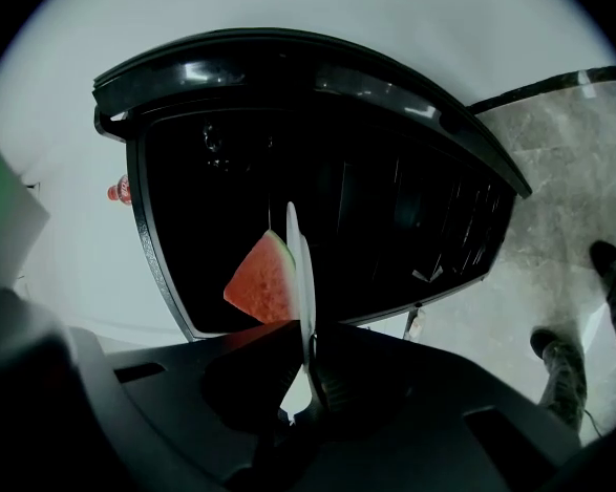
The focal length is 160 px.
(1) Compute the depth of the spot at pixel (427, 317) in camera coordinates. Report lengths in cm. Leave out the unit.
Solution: 81.1
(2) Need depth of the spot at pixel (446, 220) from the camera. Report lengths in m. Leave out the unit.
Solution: 0.496
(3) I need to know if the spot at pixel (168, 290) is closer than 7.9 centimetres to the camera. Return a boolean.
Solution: False
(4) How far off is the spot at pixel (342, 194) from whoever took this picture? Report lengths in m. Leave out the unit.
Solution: 0.475
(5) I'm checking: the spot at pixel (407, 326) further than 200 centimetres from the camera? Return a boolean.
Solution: False
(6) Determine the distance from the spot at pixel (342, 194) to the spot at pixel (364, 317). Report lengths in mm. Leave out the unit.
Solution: 355
